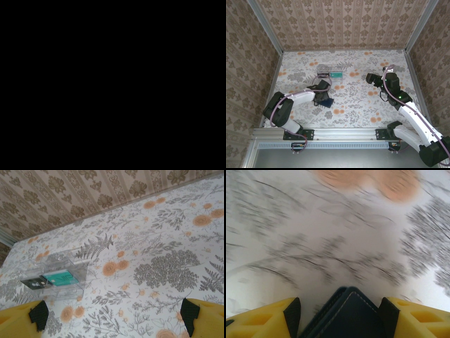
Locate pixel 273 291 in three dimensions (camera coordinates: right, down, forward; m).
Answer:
(-0.045, 0.025, 0.093)

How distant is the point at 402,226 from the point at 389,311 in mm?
58

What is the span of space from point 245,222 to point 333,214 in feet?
0.189

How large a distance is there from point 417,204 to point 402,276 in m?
0.052

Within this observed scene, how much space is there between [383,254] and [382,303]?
34mm

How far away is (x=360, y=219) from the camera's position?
9.3 cm

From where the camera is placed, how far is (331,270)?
0.311 ft

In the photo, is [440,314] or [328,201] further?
[328,201]

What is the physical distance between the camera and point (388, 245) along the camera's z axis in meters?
0.097

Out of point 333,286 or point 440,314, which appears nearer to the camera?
point 440,314

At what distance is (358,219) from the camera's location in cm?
9.3

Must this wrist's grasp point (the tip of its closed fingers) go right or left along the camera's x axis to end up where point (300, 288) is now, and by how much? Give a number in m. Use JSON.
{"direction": "left", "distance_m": 0.029}

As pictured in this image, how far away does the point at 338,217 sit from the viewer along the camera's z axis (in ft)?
0.302

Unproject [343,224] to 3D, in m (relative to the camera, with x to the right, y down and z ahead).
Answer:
(0.003, -0.020, 0.093)

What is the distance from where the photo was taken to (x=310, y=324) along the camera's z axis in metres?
0.093

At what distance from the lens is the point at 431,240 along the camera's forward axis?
9.9cm

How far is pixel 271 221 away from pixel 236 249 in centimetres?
3.0

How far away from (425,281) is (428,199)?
0.060m

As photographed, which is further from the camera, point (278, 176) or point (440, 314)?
point (278, 176)

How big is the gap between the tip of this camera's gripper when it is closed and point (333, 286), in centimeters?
1.3

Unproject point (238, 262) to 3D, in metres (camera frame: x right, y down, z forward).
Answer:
(-0.067, 0.006, 0.090)

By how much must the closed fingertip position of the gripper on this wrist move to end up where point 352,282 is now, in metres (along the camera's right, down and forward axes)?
(0.008, -0.015, 0.003)

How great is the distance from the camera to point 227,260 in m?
0.089

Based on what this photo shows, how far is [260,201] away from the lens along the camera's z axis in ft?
0.287
